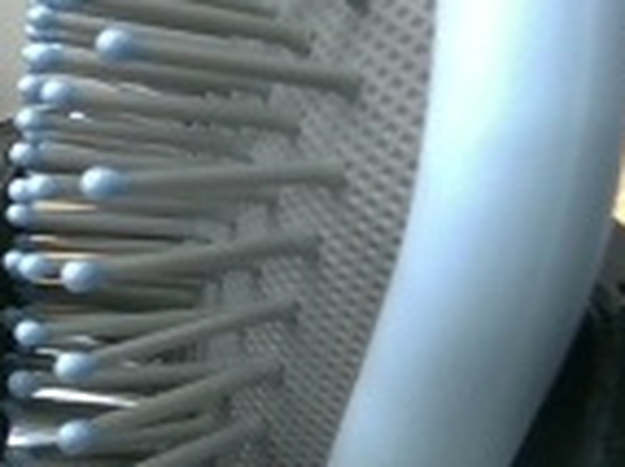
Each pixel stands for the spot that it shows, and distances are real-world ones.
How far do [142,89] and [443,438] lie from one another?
3.6 centimetres

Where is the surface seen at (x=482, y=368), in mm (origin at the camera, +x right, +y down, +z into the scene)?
(11, 9, 67)

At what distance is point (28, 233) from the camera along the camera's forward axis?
0.082 meters

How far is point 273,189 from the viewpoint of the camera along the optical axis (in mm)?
76

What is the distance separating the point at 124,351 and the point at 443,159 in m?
0.030

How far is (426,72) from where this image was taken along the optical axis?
6.5 cm

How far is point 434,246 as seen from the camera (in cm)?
6.5

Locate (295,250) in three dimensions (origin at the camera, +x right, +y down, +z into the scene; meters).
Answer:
(-0.002, 0.001, 0.074)

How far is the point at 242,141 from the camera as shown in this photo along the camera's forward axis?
0.081 m

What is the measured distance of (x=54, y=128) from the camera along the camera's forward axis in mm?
79

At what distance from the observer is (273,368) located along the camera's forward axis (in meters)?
0.076

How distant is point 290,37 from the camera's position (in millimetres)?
75

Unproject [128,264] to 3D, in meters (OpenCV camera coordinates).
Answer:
(-0.015, 0.002, 0.076)

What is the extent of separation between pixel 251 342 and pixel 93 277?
0.014m

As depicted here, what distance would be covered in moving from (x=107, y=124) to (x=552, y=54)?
38 mm

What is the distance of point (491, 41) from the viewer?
6.2 cm

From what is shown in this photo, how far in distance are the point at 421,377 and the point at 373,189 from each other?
13 mm
